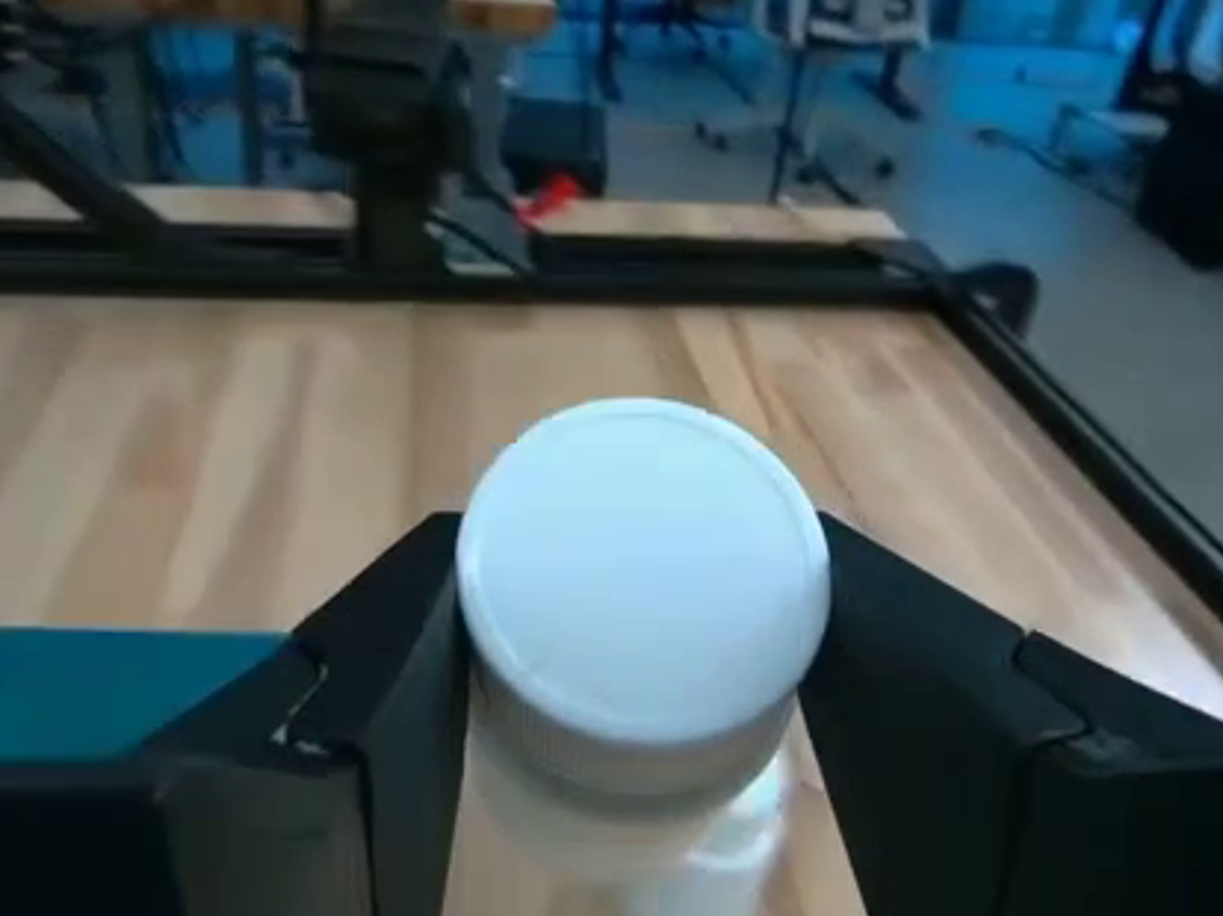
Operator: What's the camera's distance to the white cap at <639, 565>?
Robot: Around 0.09 m
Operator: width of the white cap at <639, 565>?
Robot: Around 0.04 m
